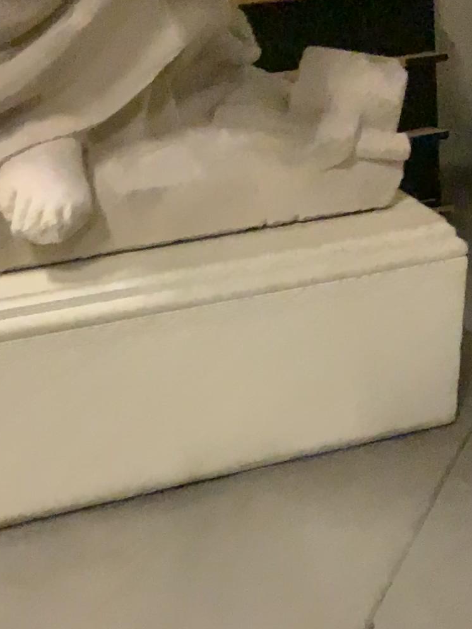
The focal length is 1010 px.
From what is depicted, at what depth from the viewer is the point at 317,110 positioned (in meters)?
2.14

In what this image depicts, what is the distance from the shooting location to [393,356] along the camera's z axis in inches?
87.2

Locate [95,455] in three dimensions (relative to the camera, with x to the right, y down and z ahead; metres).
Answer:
(-0.29, 0.29, 2.07)

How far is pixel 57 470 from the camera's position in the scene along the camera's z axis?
205 cm

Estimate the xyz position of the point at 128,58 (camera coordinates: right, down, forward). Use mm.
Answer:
(-199, -472, 1875)

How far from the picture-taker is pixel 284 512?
2.07 meters

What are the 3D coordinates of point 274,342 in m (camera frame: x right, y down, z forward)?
(0.08, 0.06, 2.11)

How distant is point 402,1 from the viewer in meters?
3.41

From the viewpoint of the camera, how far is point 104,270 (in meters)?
1.99

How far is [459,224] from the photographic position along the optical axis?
11.6ft

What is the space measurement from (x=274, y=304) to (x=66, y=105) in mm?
570

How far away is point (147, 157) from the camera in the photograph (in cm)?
204

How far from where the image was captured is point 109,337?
1.98m
